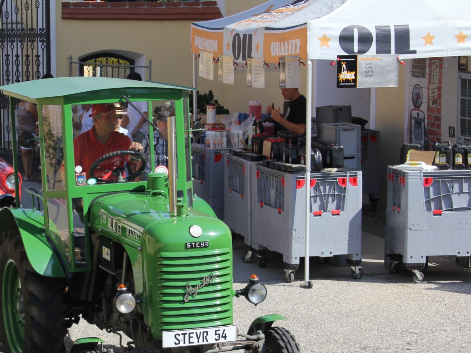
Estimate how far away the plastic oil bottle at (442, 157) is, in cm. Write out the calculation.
Edge pixels: (442, 141), (442, 169)
Physical size ≈ 30.1 cm
Size in the image = 169 − 141 = 28 px
Focal length ≈ 850 px
Depth = focal length × physical size / size in the image = 850 × 30.1 / 28 = 913.8 cm
